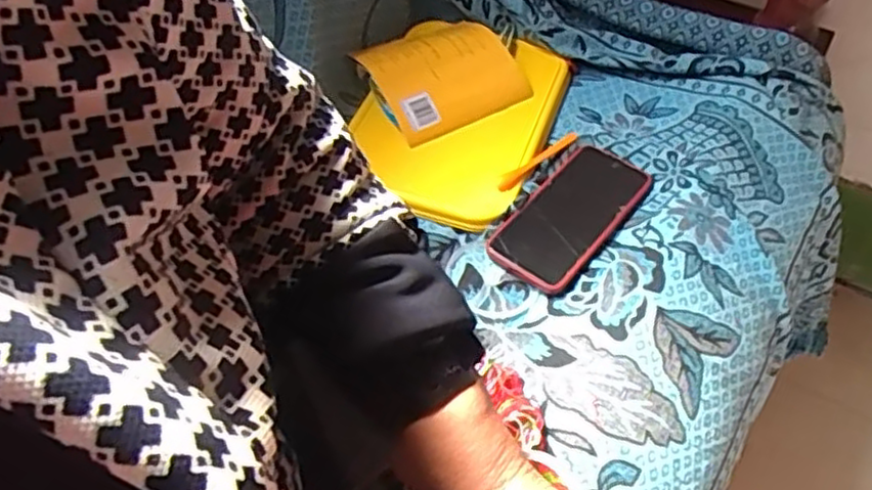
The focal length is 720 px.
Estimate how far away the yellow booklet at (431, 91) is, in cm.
72.4
